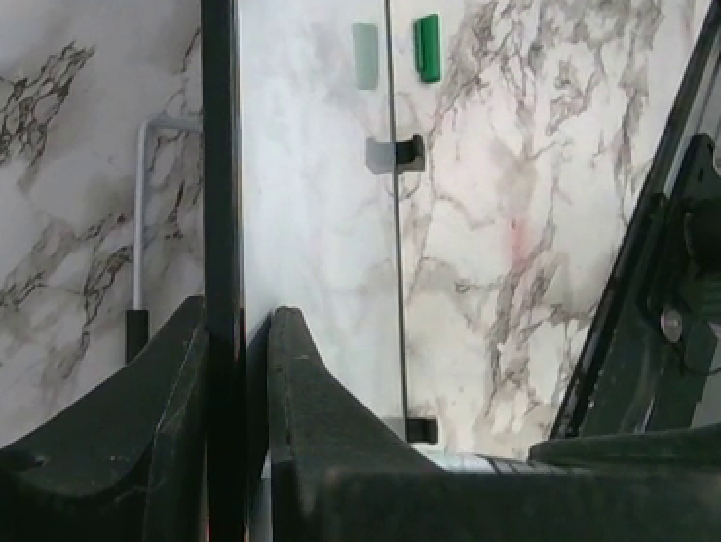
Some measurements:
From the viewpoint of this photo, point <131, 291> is 33 centimetres away.
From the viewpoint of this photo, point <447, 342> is 47 centimetres away.
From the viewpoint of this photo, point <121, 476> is 7 centimetres away.
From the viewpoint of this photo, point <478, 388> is 48 centimetres away.
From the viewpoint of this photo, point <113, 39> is 33 centimetres away.
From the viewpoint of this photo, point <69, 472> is 7 centimetres away.
